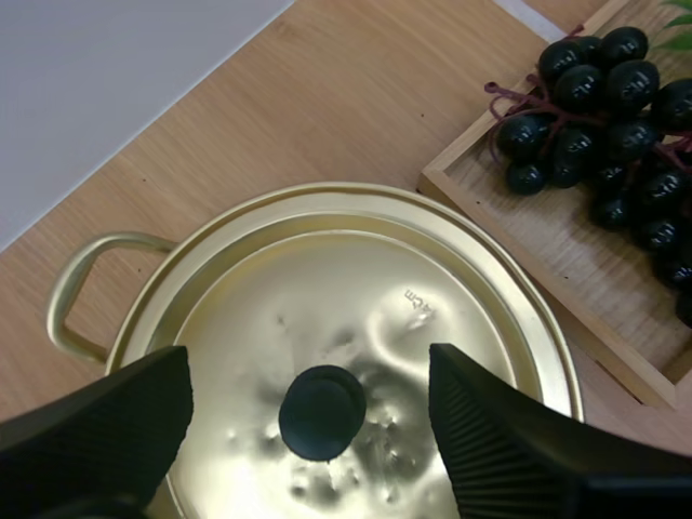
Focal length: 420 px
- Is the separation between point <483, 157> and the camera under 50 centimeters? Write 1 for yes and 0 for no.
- 1
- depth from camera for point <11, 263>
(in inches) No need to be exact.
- 10 inches or so.
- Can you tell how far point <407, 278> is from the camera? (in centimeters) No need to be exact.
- About 16 centimeters.
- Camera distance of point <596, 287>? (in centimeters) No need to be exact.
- Its depth is about 21 centimeters.
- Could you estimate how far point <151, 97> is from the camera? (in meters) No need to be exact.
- Somewhere near 0.27 meters.
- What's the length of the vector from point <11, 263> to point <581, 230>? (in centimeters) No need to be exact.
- I get 33 centimeters.
